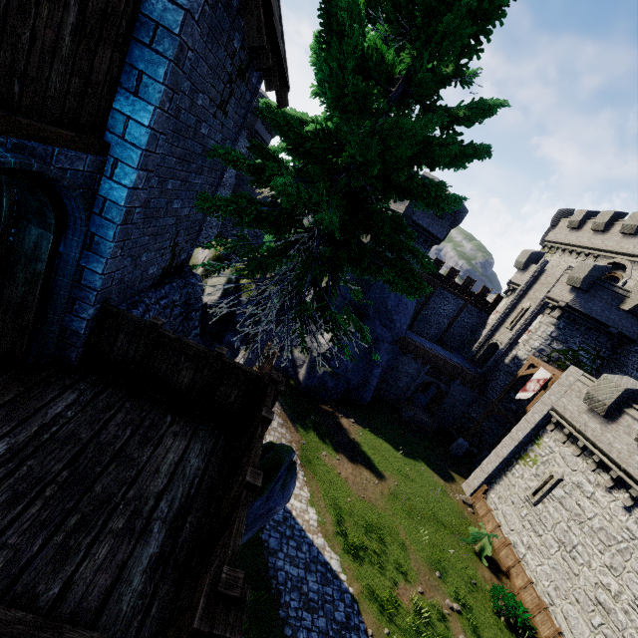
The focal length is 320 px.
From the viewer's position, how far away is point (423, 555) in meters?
15.6

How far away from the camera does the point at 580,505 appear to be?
626 inches

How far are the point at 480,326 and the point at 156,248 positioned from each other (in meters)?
33.7

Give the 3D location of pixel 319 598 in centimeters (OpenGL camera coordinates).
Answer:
(2, -1009, -1152)

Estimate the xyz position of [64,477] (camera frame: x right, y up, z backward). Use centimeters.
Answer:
(-275, -171, -345)

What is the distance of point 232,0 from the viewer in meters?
4.86

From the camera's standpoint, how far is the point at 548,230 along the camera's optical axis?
115 ft

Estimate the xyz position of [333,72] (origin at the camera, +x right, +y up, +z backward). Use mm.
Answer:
(247, 4209, -5441)

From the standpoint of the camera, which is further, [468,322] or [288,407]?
[468,322]

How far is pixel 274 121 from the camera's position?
6949 millimetres

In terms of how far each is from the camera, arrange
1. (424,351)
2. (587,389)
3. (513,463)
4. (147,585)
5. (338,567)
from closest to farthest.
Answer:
(147,585) < (338,567) < (587,389) < (513,463) < (424,351)

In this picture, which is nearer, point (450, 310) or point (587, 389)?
point (587, 389)

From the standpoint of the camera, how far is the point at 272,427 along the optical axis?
56.7 ft

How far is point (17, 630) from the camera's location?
7.72ft

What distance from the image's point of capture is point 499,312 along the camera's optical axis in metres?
30.8

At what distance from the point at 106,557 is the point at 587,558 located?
20.5 metres

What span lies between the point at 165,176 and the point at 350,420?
65.7 ft

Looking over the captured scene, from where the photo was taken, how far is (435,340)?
111 ft

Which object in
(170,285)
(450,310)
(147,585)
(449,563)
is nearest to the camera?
(147,585)

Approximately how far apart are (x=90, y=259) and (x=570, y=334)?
97.5ft

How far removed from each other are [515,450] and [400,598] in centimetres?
1195

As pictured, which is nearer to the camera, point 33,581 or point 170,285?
point 33,581

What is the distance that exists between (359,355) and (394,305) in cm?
505
